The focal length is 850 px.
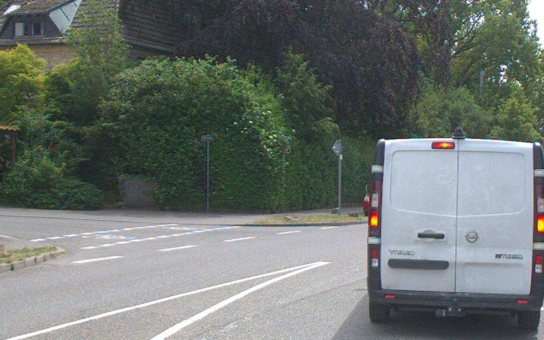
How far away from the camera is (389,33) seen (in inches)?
1505

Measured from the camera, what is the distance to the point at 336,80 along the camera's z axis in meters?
38.2

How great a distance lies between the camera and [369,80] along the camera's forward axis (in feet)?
131

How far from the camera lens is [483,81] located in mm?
70227

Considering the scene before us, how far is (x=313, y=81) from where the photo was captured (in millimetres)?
36621

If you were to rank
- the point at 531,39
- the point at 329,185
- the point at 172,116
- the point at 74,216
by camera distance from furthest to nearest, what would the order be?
the point at 531,39, the point at 329,185, the point at 172,116, the point at 74,216

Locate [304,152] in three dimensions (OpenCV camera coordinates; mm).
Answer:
(1396, -701, 36164)

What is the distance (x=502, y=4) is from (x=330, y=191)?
101 ft

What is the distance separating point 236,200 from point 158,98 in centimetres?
471

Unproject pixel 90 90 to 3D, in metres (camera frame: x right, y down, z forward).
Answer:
(-6.96, -2.91, 33.52)

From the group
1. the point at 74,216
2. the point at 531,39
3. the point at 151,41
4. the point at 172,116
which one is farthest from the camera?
the point at 531,39

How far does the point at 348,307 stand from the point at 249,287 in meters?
1.99

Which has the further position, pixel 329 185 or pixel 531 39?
pixel 531 39

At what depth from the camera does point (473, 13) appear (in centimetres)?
6807

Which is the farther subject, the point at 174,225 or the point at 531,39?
the point at 531,39

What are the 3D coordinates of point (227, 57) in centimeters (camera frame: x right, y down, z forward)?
(-205, -498, 3997)

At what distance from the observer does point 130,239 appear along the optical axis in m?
21.7

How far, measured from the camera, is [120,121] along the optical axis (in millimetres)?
33169

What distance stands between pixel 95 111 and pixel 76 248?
15.6m

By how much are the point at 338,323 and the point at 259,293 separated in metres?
2.37

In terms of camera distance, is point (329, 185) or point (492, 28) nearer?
point (329, 185)

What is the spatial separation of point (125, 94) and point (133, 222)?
6886 millimetres

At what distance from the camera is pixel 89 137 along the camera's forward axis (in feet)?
108
